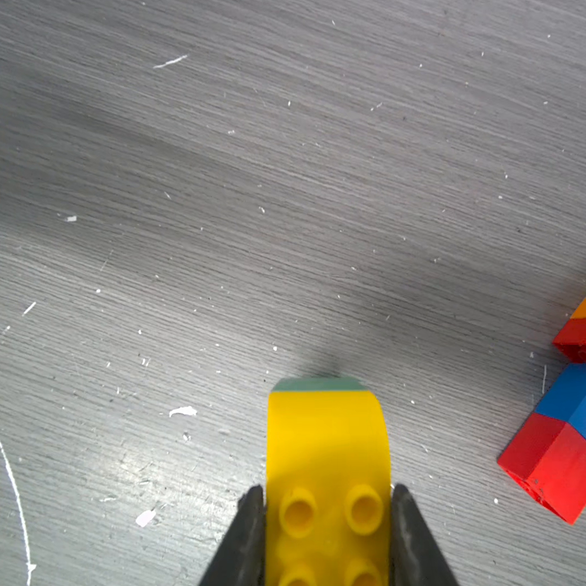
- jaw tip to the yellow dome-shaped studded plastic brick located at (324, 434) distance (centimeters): 1.6
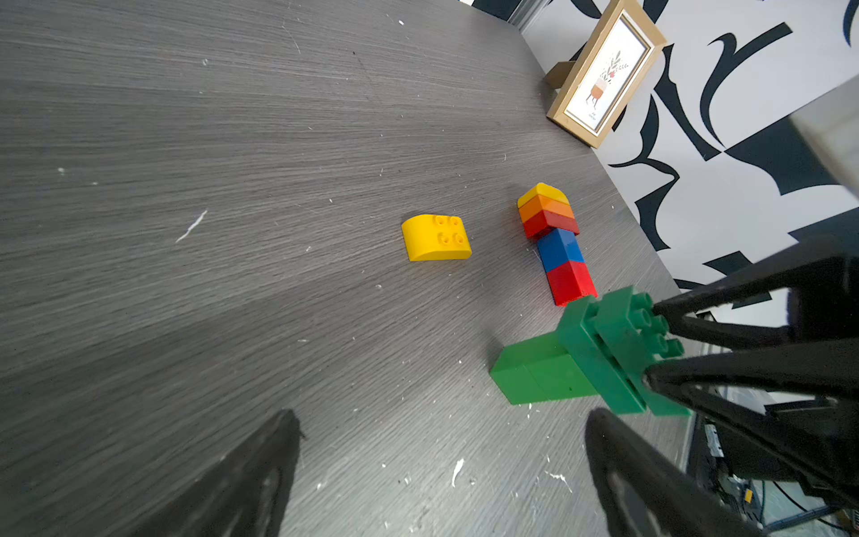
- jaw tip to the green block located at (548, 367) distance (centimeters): 12.9
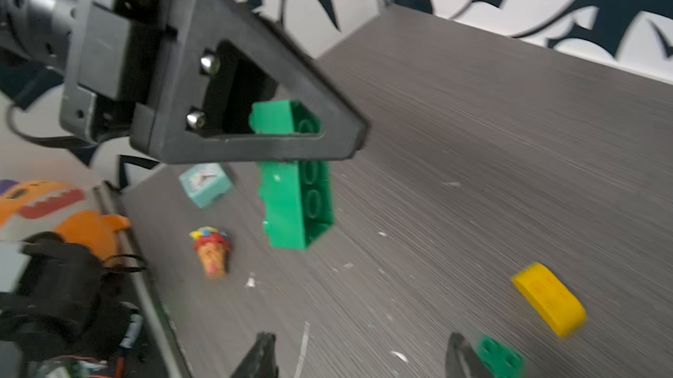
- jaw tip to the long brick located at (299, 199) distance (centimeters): 6.3
